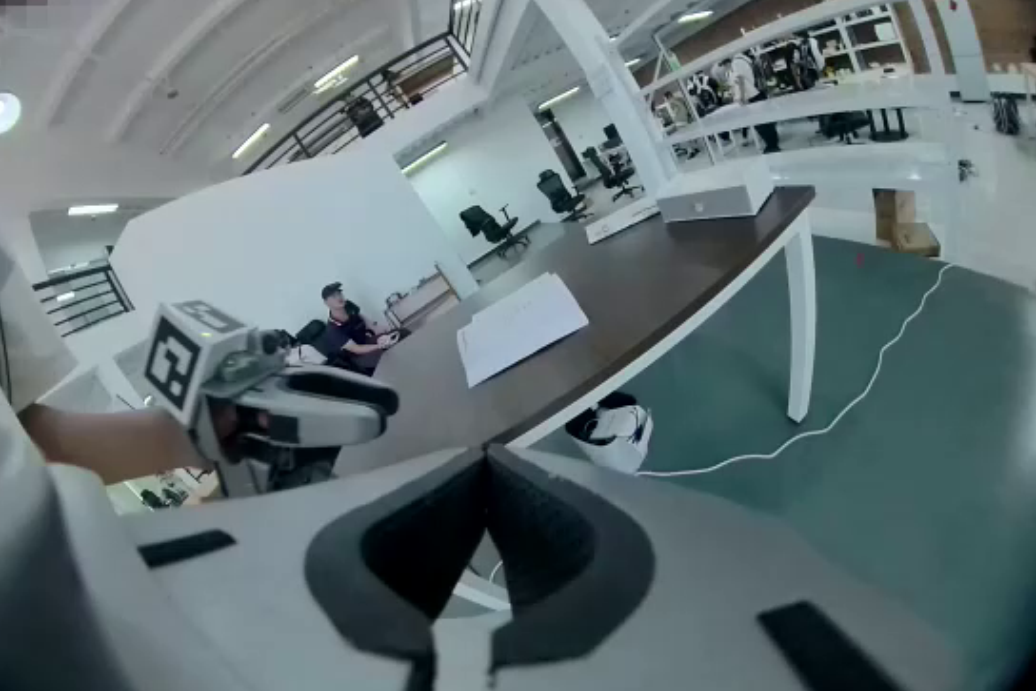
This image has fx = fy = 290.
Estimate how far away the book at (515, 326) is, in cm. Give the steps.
True span ≈ 26.3 cm
Opposite edges: (461, 357), (573, 295)
Span in the image = sqrt((573 - 461)^2 + (357 - 295)^2) = 128 px
Distance from the camera = focal length * true span / span in the image = 290 * 26.3 / 128 = 59.6 cm
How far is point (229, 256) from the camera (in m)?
2.467
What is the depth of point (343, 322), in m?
2.405
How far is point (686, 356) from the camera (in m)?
1.230
